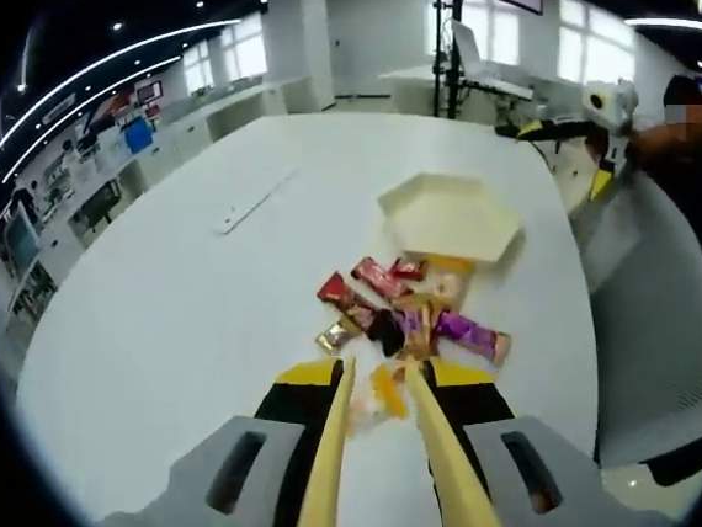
For this image, determine the depth of the point at x=395, y=294.
[1] 18.1 cm [2] 7.5 cm [3] 11.6 cm [4] 28.2 cm
Answer: [4]
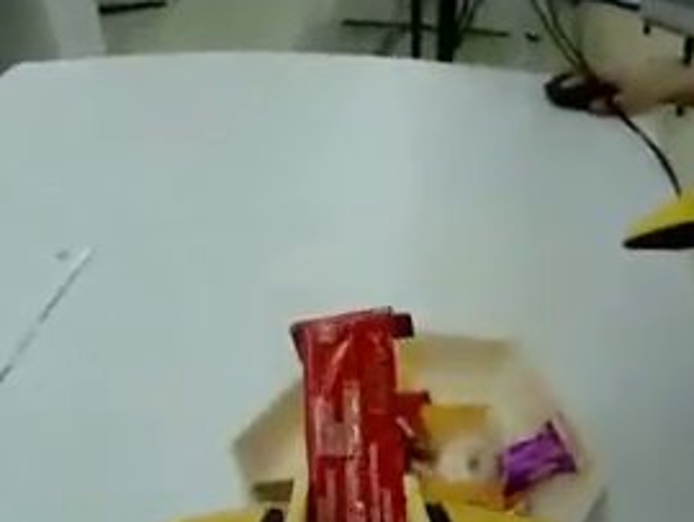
For this image, determine the depth of the point at x=224, y=16.
[1] 953.8 cm [2] 322.6 cm [3] 554.7 cm
Answer: [2]
